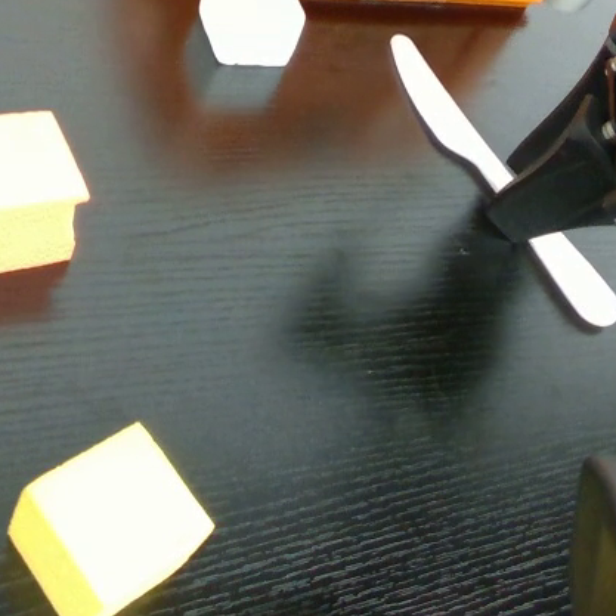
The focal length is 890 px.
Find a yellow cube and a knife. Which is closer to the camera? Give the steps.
Yellow cube: pixel (113, 522), depth ≈ 23.1 cm
Knife: pixel (578, 281), depth ≈ 40.7 cm
Compare the depths: 23.1 < 40.7
Closer to the camera: yellow cube
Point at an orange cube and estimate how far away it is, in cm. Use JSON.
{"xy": [6, 182], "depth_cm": 28.0}
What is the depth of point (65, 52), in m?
0.38
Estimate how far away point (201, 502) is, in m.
0.28
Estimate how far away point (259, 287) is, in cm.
34.1
